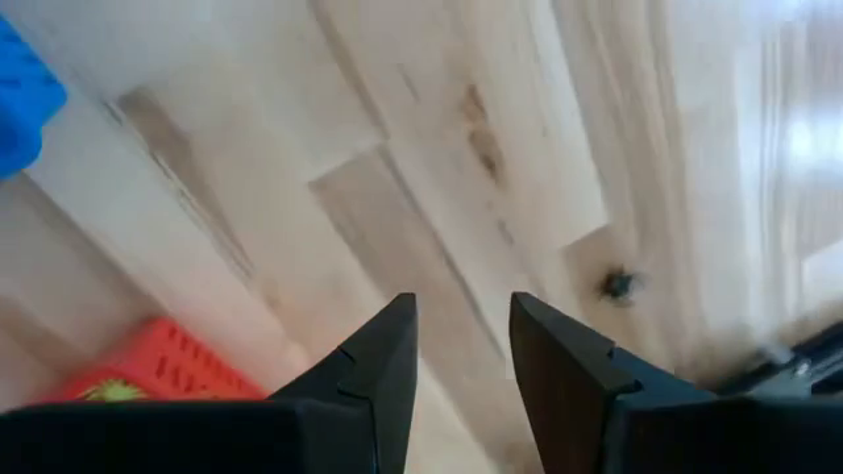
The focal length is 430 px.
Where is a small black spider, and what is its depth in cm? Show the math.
Pixel: (622, 282)
Edges: (612, 301), (626, 270)
Apparent size = √((626 − 612)² + (301 − 270)²) = 34 px
Physical size ≈ 2.2 cm
Distance = focal length × physical size ÷ apparent size = 430 × 2.2 ÷ 34 = 27.8 cm
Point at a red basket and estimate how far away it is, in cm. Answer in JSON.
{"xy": [162, 368], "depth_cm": 16.8}
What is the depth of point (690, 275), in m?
0.281
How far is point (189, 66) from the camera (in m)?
0.162
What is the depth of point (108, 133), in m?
0.165
